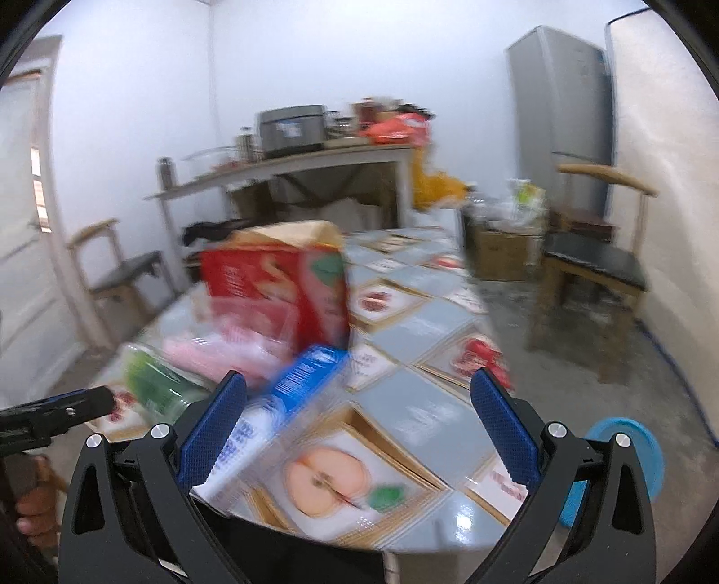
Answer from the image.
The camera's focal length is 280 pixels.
distance camera the table at column 431, row 413
Roughly is fine. 239 millimeters
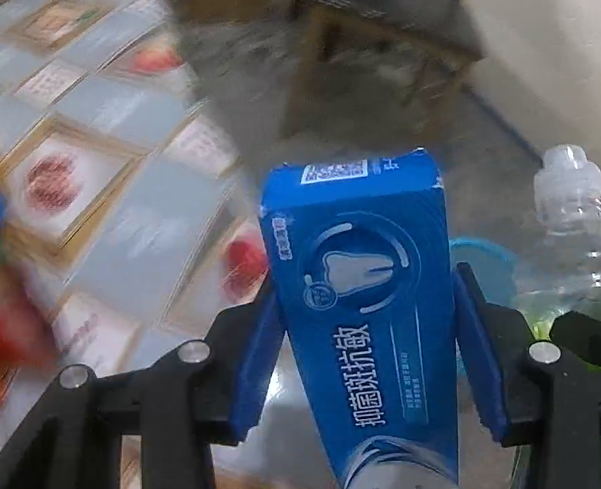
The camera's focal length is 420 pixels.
distance camera the wooden chair at column 404, row 9
Roughly is fine. 807 millimeters
